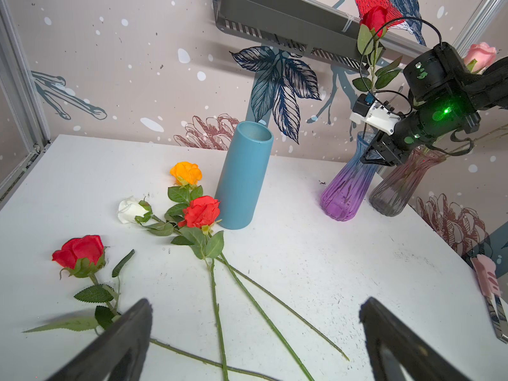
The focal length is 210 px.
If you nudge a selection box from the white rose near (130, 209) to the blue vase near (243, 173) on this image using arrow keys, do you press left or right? right
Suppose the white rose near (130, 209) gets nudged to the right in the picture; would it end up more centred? yes
